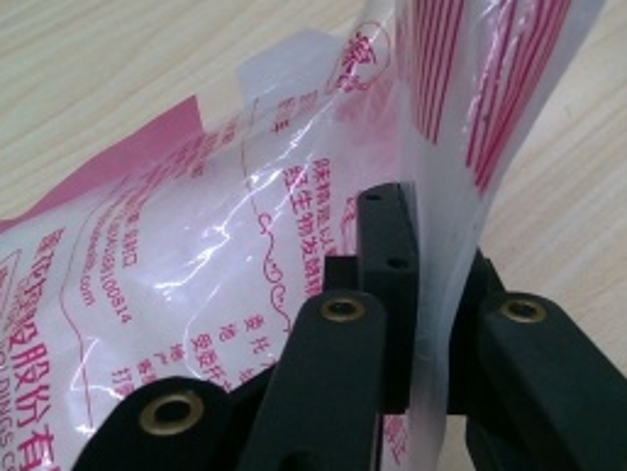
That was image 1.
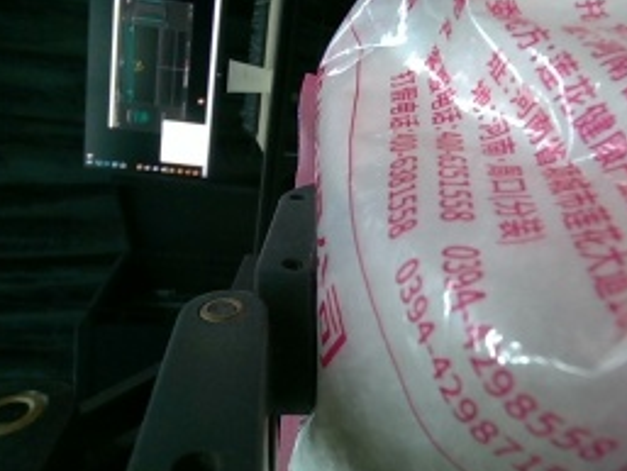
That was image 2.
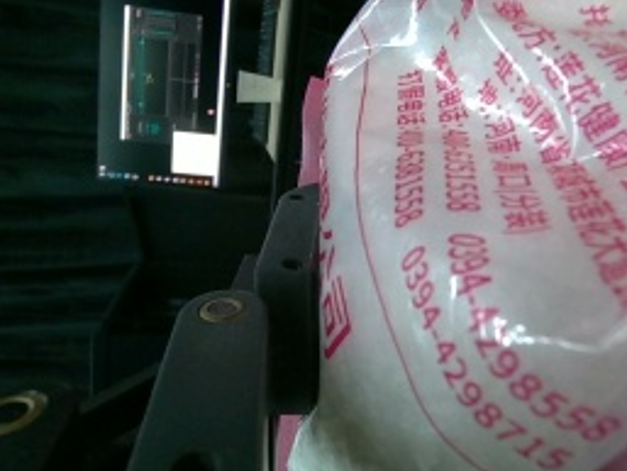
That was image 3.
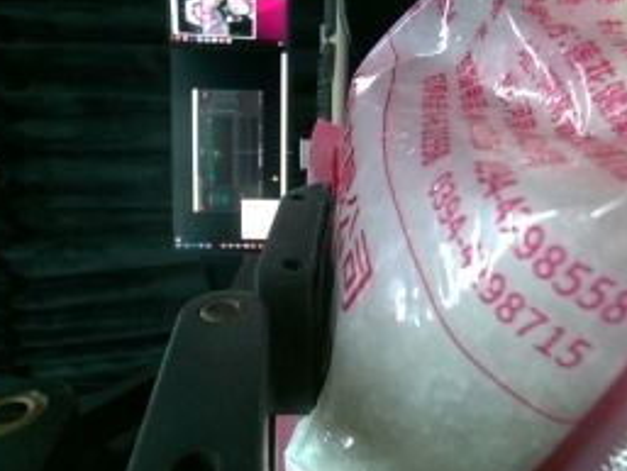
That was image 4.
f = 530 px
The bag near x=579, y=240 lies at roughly 5.7 centimetres from the camera.
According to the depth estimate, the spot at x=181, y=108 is 193.5 centimetres from the camera.
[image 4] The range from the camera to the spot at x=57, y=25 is 219.7 centimetres.
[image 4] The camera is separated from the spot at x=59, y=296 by 232.9 centimetres.
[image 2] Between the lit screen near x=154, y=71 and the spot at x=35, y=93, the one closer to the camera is the lit screen near x=154, y=71.
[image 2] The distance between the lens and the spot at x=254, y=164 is 187.0 centimetres.
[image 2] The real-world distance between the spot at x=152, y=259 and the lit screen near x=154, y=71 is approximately 68.2 centimetres.
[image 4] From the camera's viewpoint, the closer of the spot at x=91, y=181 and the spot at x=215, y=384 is the spot at x=215, y=384.
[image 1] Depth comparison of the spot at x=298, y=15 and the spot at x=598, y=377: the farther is the spot at x=298, y=15.
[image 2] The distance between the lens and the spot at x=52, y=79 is 206.4 centimetres.
